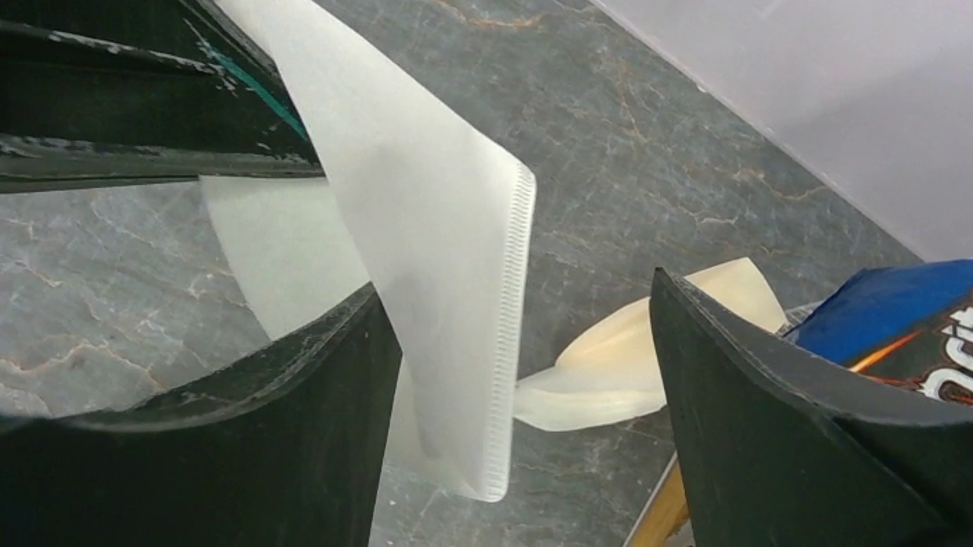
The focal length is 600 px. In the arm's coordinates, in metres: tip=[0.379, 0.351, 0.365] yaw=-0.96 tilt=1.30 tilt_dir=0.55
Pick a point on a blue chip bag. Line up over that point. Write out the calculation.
Blue chip bag: pixel (938, 327)
Going straight down, the gripper lands at: (430, 412)
Gap right in the image ≈ 0.226 m
Gap up in the image ≈ 0.020 m
Image right, in the arm's axes = (cos(yaw), sin(yaw)) = (cos(-0.96), sin(-0.96)) = (0.574, -0.819)
Image up, in the arm's axes = (-sin(yaw), cos(yaw)) = (0.819, 0.574)
Move = gap right * image right + gap up * image up = 0.226 * (0.574, -0.819) + 0.020 * (0.819, 0.574) = (0.146, -0.174) m
Target = tip + move = (0.379, 0.351) + (0.146, -0.174) = (0.525, 0.177) m
Distance to move = sqrt(0.146^2 + (-0.174)^2) = 0.227 m
Lined up before moving (within 0.02 m)? 0.227 >= 0.02, so no
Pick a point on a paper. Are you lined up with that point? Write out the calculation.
Paper: pixel (281, 227)
Going straight down, the gripper lands at: (430, 412)
Gap right in the image ≈ -0.063 m
Gap up in the image ≈ 0.017 m
Image right, in the arm's axes = (cos(yaw), sin(yaw)) = (cos(-0.96), sin(-0.96)) = (0.574, -0.819)
Image up, in the arm's axes = (-sin(yaw), cos(yaw)) = (0.819, 0.574)
Move = gap right * image right + gap up * image up = -0.063 * (0.574, -0.819) + 0.017 * (0.819, 0.574) = (-0.022, 0.061) m
Target = tip + move = (0.379, 0.351) + (-0.022, 0.061) = (0.357, 0.412) m
Distance to move = sqrt((-0.022)^2 + 0.061^2) = 0.065 m
Lined up (within 0.02 m)? 0.065 >= 0.02, so no
